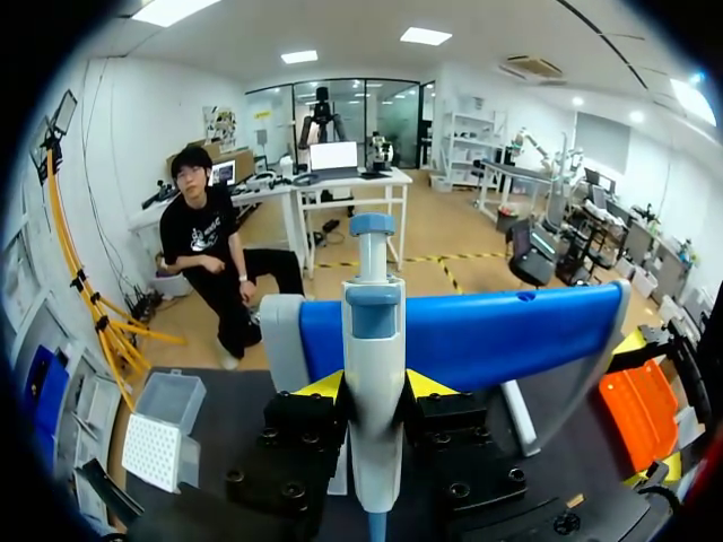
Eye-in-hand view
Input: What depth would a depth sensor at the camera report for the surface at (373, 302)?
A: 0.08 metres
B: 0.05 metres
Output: A
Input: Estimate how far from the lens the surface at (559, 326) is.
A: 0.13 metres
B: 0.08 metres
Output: A
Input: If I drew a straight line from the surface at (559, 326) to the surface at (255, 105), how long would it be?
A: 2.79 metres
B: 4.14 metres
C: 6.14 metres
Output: C
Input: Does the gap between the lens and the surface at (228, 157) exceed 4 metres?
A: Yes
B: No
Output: B
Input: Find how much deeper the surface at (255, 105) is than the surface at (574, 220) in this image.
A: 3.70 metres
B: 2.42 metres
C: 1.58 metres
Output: C
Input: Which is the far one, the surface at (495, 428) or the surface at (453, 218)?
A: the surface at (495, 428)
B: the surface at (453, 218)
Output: B
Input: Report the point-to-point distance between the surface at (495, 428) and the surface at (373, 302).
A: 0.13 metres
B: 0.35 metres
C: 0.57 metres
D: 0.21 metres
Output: B
